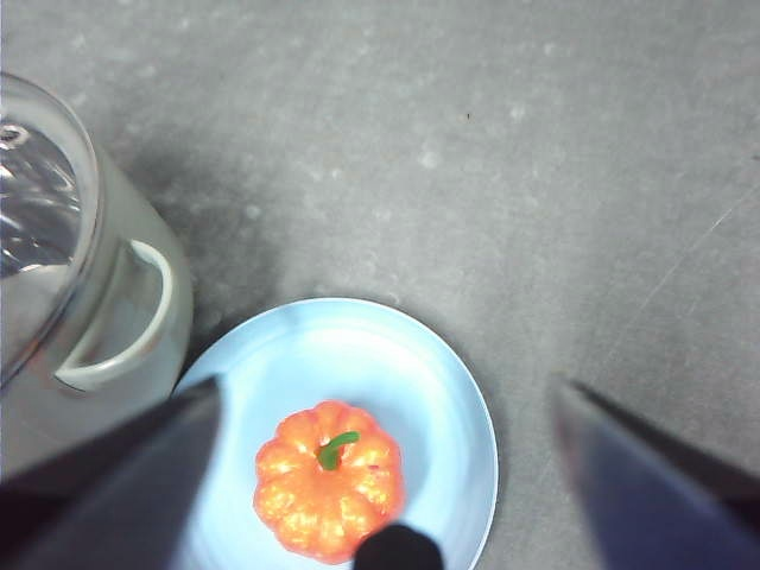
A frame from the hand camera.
[INFO] distance camera to the lid at 49,172: 31 cm.
[INFO] wrist-cam end effector alignment to the lid at 49,172: Left: 20 cm / up: 2 cm.
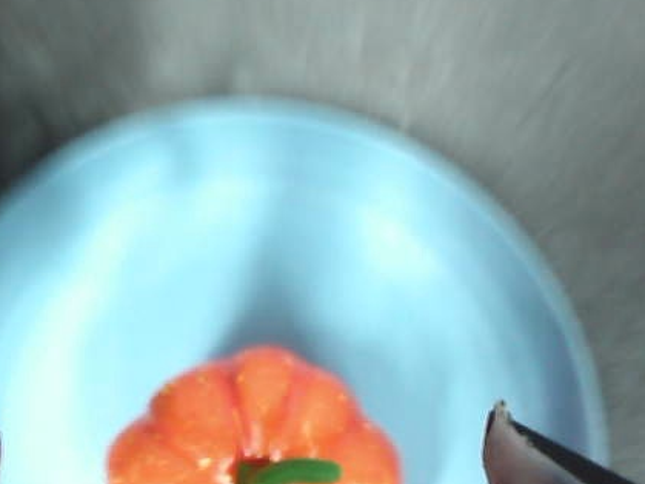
[INFO] distance camera to the pumpkin at 254,481: 16 cm.
[INFO] wrist-cam end effector alignment to the pumpkin at 254,481: Right: 0 cm / down: 2 cm.
